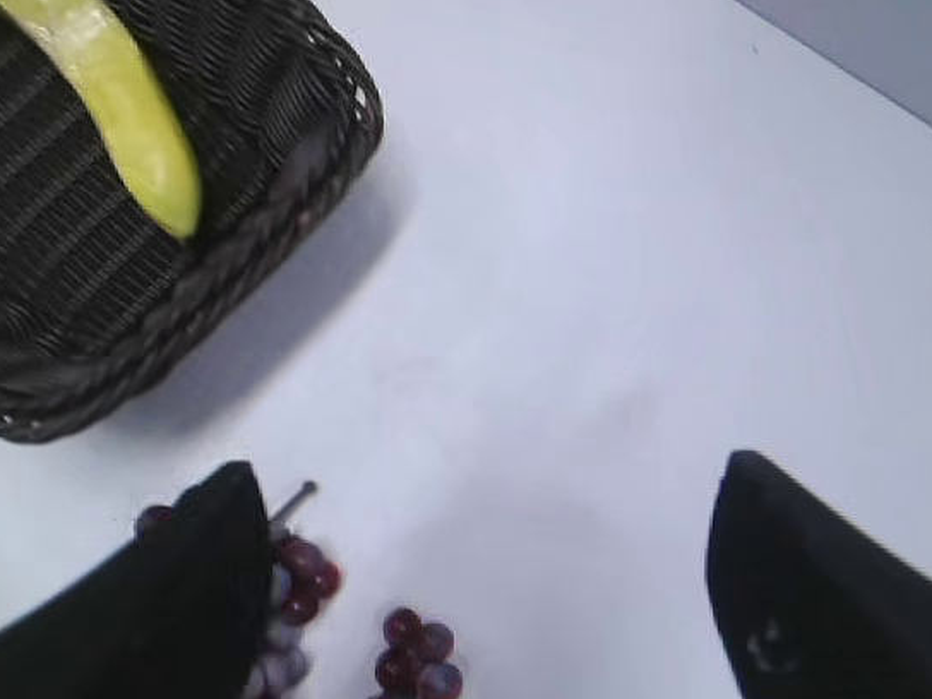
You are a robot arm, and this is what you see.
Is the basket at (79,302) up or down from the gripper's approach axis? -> Down.
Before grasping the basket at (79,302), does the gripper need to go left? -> Yep
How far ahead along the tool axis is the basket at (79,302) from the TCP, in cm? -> About 25.9 cm.
